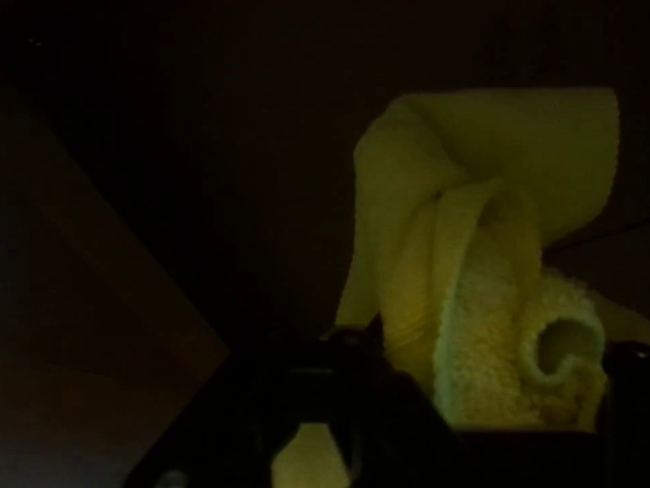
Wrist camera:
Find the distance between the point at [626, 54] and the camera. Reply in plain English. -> From where the picture was taken, the point at [626, 54] is about 29.8 cm away.
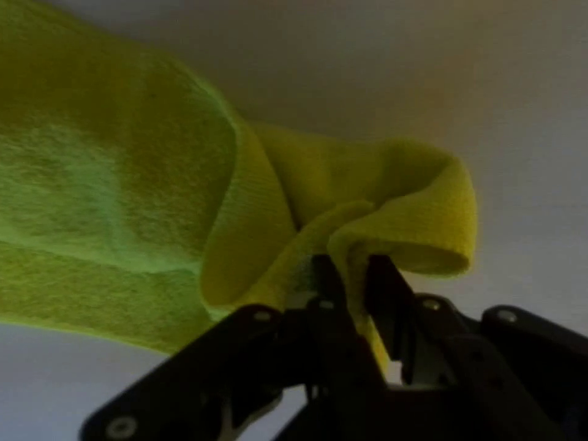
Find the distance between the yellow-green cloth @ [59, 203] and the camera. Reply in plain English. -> From where the picture was taken, the yellow-green cloth @ [59, 203] is about 19.1 cm away.
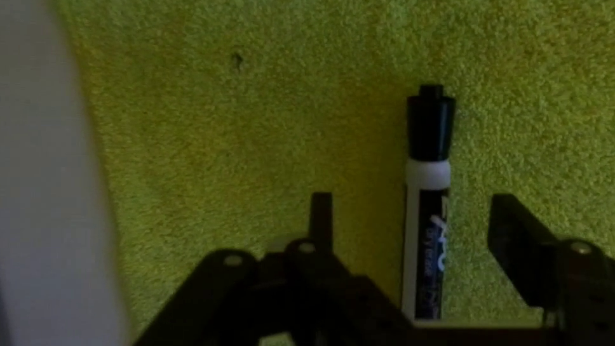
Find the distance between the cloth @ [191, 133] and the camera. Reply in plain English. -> From where the picture was taken, the cloth @ [191, 133] is about 21.1 cm away.
